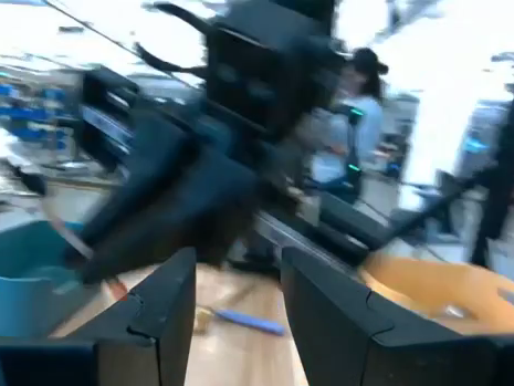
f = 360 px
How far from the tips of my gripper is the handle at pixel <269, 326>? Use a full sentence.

The distance separating the handle at pixel <269, 326> from the fingertips is 38.1 cm.

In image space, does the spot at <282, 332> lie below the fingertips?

Yes.

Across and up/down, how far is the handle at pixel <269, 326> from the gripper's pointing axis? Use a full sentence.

Aligning the claw with the handle at pixel <269, 326> in the gripper's frame takes 6.6 cm to the right and 25.0 cm down.

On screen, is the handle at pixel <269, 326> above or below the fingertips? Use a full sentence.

The handle at pixel <269, 326> appears below the fingertips in the image.

